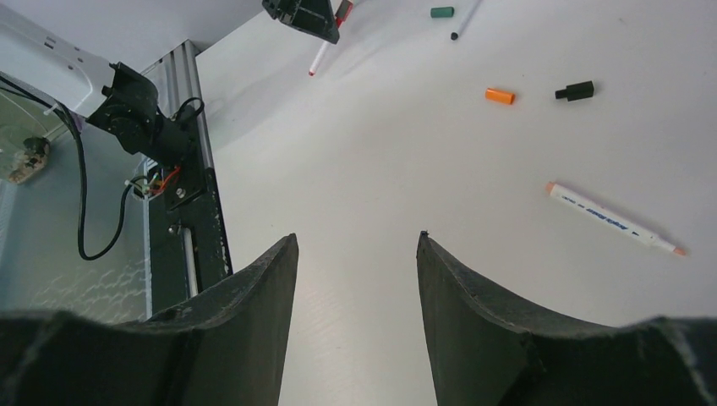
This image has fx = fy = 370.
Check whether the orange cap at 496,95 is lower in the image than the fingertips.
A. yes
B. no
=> B
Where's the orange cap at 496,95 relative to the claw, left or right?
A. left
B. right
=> B
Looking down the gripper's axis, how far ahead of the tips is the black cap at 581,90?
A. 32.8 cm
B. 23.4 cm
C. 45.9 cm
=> B
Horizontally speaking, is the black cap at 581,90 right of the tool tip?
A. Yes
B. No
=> A
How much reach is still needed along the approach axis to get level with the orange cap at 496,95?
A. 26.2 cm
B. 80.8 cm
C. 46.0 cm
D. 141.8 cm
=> A
